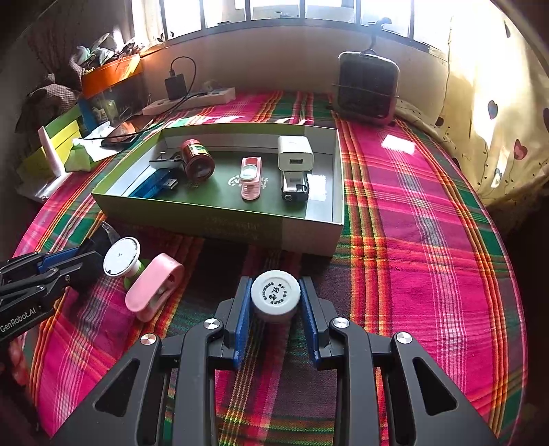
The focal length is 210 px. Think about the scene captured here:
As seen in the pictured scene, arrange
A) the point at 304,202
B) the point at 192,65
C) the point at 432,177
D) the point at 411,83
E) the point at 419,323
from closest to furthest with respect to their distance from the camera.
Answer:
1. the point at 419,323
2. the point at 304,202
3. the point at 432,177
4. the point at 411,83
5. the point at 192,65

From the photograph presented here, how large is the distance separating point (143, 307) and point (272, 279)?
0.082 meters

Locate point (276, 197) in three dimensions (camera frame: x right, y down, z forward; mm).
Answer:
(3, -30, 191)

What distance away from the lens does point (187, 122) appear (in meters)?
0.344

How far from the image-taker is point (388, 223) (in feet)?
0.553

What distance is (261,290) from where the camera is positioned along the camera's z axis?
0.110m

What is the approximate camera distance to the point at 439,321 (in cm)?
10.7

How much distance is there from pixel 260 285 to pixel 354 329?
5.6cm

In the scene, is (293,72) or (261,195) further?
(293,72)

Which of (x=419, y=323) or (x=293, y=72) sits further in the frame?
(x=293, y=72)

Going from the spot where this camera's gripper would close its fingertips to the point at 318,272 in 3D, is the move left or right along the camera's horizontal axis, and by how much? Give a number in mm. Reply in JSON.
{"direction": "right", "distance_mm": 31}

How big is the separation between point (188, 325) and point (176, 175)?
0.172 meters

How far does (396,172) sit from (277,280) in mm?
209

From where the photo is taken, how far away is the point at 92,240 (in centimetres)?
13.1

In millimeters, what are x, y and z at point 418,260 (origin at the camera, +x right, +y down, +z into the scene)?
(119, 24, 142)

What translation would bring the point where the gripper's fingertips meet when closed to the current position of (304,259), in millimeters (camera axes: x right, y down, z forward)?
(22, -16, 20)

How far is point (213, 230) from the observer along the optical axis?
154 millimetres

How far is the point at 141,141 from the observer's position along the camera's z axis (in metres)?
0.318

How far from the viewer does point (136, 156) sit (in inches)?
8.57

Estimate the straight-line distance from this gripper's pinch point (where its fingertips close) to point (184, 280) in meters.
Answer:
0.066

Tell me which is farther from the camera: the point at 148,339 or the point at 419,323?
the point at 419,323

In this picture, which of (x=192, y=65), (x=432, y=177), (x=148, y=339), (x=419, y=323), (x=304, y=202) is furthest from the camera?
(x=192, y=65)

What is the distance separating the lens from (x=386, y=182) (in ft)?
0.684

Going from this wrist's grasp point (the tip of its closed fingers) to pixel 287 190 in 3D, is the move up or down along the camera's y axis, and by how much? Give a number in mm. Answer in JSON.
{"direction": "up", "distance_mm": 71}

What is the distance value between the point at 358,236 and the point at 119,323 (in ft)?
0.655

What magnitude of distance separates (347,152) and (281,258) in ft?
0.590

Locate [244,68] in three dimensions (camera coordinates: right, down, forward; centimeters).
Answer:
(-7.8, -43.9, 44.8)
